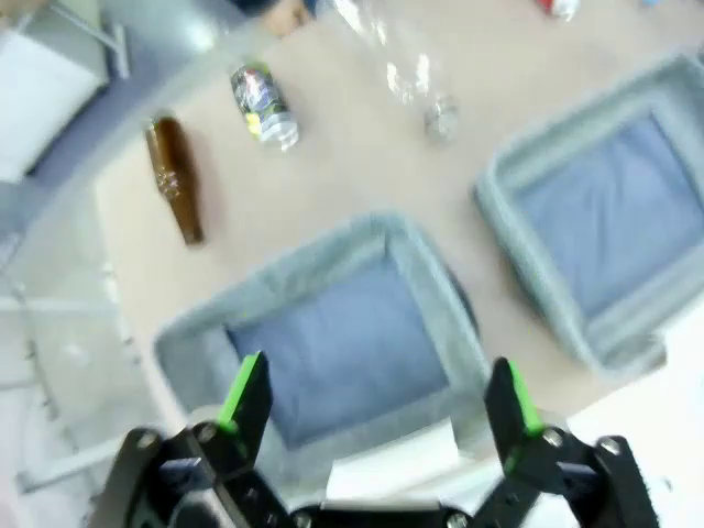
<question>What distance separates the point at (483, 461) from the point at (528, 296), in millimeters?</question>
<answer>Estimated: 185 mm.</answer>
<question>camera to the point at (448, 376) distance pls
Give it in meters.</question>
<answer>The point at (448, 376) sits about 0.388 m away.</answer>
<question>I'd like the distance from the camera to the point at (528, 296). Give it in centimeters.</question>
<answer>Its depth is about 38.2 cm.</answer>
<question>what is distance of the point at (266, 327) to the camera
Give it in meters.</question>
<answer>Maybe 0.445 m.</answer>
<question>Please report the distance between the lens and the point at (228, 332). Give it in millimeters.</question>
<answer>That's 448 mm.</answer>
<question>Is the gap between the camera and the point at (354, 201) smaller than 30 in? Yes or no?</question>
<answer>yes</answer>
